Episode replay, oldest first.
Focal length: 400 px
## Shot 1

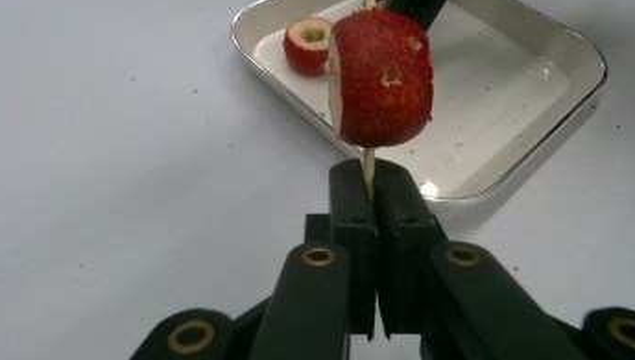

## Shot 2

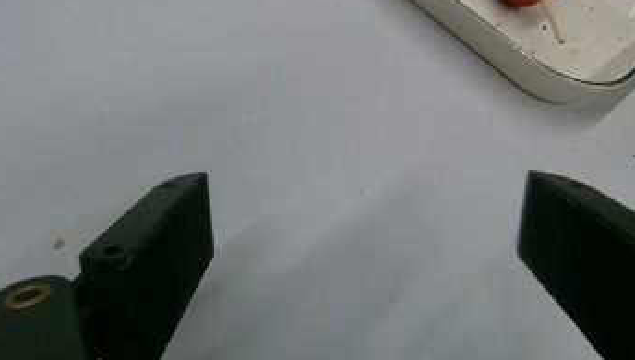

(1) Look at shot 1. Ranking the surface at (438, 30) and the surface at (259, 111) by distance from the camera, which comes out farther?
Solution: The surface at (438, 30)
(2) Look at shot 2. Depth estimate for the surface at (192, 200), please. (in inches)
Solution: ~3.2 inches
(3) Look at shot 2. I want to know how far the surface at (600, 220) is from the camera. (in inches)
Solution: ~2.8 inches
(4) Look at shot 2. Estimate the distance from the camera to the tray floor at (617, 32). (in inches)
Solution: ~8.0 inches
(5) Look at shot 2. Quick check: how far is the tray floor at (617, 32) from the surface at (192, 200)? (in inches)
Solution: ~9.2 inches
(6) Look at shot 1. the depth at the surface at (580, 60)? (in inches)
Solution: ~8.1 inches
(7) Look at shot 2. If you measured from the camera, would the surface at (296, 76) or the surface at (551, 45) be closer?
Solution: The surface at (296, 76)
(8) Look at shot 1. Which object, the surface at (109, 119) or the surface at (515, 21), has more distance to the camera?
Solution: The surface at (515, 21)
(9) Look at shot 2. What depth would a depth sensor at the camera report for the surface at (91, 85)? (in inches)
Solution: ~5.6 inches
